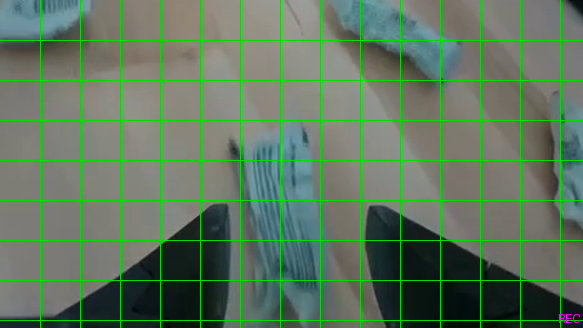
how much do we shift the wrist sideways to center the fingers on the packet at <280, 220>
left 4 millimeters
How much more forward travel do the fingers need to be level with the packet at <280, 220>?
about 13 millimeters
